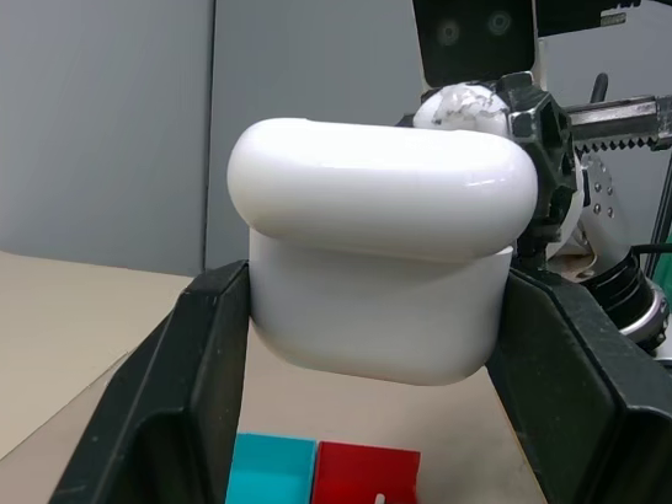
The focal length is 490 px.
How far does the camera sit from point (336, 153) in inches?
3.07

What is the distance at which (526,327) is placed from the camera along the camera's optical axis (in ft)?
0.280

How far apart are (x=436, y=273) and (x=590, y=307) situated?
0.025 m

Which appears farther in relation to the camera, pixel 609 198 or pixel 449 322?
pixel 609 198

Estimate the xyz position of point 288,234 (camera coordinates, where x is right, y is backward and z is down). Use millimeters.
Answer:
(-8, -83, -3)

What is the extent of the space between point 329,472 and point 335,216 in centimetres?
30.3

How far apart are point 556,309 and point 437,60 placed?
13.6cm

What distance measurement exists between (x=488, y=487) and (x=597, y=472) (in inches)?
12.33

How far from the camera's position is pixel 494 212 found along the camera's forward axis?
0.075 meters

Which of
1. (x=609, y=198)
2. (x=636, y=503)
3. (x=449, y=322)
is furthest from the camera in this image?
(x=609, y=198)

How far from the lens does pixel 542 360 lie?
7.7 centimetres

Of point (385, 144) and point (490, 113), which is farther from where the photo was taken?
point (490, 113)

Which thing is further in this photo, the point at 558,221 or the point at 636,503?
the point at 558,221

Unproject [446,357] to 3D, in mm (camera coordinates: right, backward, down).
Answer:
(21, -93, 20)

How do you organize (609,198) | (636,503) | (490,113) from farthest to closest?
1. (609,198)
2. (490,113)
3. (636,503)

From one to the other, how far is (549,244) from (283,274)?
0.102 meters

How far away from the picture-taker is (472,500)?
32.4 centimetres

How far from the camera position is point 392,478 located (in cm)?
33.1

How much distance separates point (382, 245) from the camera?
3.16 inches

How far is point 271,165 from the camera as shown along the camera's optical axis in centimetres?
7.8

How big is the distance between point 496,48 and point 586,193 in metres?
0.108

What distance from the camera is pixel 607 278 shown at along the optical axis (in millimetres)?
286

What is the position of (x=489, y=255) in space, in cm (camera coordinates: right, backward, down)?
(2.5, -8.2, 0.1)
